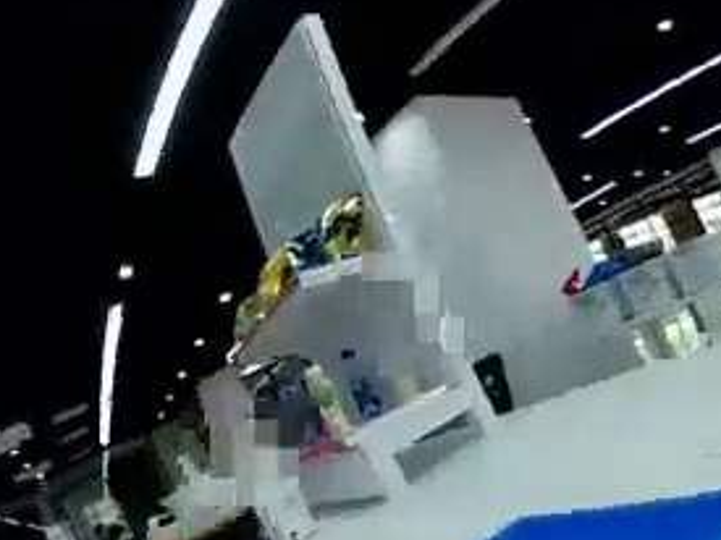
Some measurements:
Question: Please tell me the depth of pixel (473,522) as seen from the camera.
Answer: About 0.70 metres.

Question: Give me the depth of pixel (562,203).
Answer: I'd say 3.67 metres.

Question: Given pixel (391,239) and pixel (499,457), return the one farther from the camera.
Answer: The more distant is pixel (391,239).

Question: I wonder if pixel (449,412) is further away from the camera than pixel (329,321). Write 1 for yes and 0 for no.
Answer: 0

Question: the camera and pixel (119,313) more than 2 metres apart? Write 1 for yes and 0 for no.
Answer: 1

